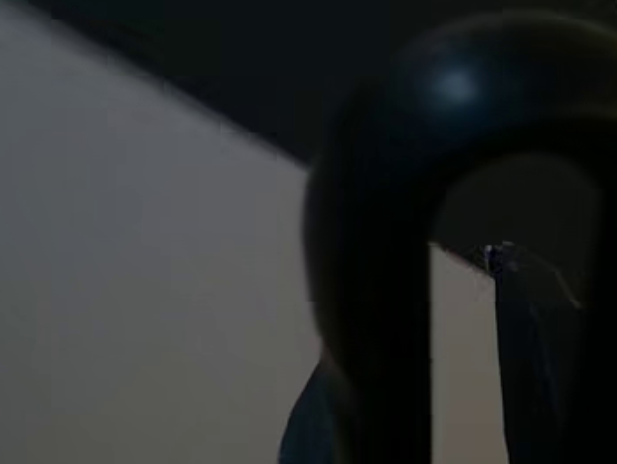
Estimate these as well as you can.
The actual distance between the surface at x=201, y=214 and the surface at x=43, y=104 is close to 12 centimeters.
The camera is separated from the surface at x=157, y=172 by 47 centimeters.
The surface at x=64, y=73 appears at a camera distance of 47 centimeters.
